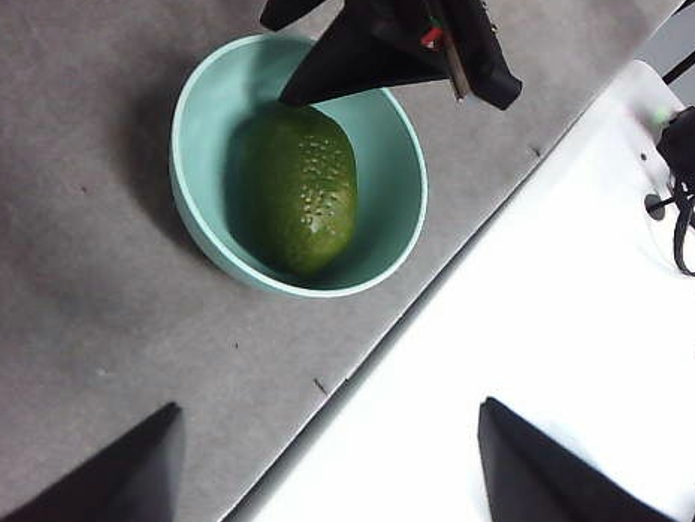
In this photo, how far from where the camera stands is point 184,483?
28.5 centimetres

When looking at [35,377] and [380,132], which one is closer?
[35,377]

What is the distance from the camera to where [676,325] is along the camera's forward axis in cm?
46.0

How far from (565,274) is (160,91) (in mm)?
261

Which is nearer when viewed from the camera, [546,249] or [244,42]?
[244,42]

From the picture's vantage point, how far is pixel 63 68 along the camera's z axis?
0.305 meters

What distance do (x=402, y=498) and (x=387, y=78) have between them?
0.198 metres

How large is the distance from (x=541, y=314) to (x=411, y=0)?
0.726 feet

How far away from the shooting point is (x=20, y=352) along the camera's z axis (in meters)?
0.268

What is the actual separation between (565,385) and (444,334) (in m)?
0.087

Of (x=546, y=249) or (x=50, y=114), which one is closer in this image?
(x=50, y=114)

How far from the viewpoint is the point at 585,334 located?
0.418 m

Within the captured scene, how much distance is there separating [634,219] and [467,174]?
0.462ft

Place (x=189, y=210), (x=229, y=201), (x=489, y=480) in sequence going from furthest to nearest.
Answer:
(x=229, y=201)
(x=189, y=210)
(x=489, y=480)

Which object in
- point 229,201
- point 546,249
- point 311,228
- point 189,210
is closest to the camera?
point 189,210

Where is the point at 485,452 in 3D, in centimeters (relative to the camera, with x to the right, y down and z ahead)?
(2.3, 3.2, 11.5)

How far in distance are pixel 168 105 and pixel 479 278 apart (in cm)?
19.4

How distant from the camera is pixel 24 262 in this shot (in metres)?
0.276

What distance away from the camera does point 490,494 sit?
0.113m

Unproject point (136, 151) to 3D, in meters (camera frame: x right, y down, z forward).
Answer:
(-0.097, -0.050, 0.312)

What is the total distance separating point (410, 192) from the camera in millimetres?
322

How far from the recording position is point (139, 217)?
1.000 feet

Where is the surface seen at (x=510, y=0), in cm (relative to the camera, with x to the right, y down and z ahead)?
(11.1, -17.8, 46.7)
